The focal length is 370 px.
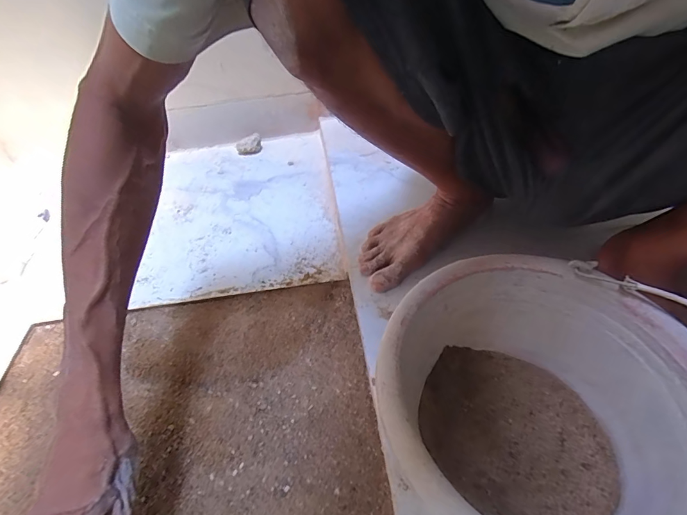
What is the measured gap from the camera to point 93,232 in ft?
1.020

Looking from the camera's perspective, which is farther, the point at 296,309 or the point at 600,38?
the point at 296,309

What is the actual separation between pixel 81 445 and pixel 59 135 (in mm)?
1048

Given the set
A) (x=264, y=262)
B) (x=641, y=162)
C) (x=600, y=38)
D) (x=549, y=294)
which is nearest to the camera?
(x=600, y=38)

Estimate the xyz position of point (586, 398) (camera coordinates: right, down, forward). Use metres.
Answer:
(0.247, 0.143, 0.372)

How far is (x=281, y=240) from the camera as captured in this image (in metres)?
0.654

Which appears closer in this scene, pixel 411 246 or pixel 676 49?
pixel 676 49

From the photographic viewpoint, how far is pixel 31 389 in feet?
1.625

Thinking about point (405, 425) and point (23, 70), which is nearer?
point (405, 425)

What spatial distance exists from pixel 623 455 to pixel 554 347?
0.339 feet

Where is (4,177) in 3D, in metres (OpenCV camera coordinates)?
(-0.735, -0.173, 0.794)

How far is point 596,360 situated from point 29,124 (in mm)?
1228

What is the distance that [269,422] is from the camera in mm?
451

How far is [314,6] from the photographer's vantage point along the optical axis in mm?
224

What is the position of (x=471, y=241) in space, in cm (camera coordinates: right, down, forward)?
(20.9, -2.6, 59.5)

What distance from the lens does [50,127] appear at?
987 mm

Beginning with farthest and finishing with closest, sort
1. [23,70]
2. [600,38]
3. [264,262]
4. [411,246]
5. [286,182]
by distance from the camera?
[23,70] → [286,182] → [264,262] → [411,246] → [600,38]

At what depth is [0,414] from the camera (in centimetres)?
47.2

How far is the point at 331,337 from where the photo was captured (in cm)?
52.6

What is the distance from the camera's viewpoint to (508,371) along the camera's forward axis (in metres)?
0.404

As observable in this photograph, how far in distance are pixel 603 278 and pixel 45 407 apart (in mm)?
660

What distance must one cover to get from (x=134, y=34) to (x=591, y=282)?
16.49 inches

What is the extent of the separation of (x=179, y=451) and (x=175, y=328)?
18.1 cm
